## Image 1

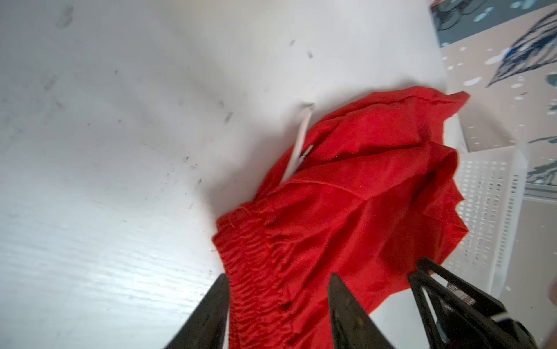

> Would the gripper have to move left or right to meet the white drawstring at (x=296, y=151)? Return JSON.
{"estimate": "right"}
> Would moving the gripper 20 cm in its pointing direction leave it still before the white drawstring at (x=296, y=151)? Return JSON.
{"estimate": false}
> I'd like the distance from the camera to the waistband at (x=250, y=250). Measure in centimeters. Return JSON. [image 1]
{"estimate_cm": 14.6}
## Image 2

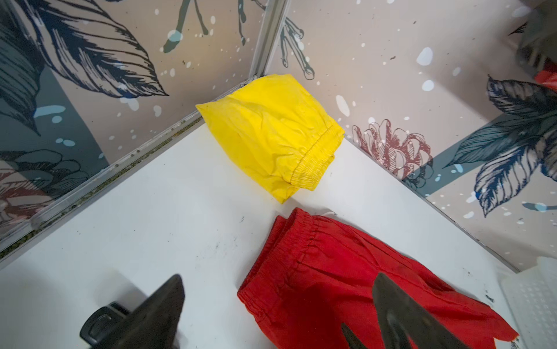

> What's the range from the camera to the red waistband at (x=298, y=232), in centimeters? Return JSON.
{"estimate_cm": 32.6}
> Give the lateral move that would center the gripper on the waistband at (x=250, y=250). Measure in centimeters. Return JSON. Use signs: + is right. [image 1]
{"right_cm": -1.9}
